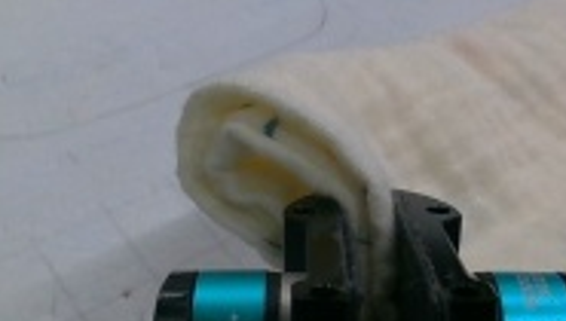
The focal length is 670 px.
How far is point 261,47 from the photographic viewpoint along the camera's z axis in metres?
0.24

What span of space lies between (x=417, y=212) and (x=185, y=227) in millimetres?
93

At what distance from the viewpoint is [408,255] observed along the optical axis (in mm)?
90

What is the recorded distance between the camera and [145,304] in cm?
15.9

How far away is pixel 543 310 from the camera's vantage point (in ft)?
0.25

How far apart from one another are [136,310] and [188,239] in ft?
0.08

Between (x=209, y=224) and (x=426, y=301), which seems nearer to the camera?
(x=426, y=301)

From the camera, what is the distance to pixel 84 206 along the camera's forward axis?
0.580 feet

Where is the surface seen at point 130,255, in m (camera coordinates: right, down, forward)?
(-0.039, 0.024, 0.168)

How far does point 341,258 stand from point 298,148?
1.39 inches

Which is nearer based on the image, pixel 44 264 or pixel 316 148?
pixel 316 148

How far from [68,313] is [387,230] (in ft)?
0.29

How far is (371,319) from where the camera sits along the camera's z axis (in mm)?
96

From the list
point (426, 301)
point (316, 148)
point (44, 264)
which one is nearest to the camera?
point (426, 301)

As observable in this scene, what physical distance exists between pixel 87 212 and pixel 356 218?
94 millimetres

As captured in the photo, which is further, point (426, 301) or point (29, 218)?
point (29, 218)

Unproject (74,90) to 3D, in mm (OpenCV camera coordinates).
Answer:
(-63, -21, 207)

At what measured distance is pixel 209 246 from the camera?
0.17m

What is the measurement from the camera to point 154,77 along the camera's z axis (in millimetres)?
216

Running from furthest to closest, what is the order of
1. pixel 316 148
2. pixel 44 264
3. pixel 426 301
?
pixel 44 264, pixel 316 148, pixel 426 301

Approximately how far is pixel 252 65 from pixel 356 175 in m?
0.12

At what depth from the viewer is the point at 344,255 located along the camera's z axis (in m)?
0.09

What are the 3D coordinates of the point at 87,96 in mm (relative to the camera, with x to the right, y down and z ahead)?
(-59, -19, 206)
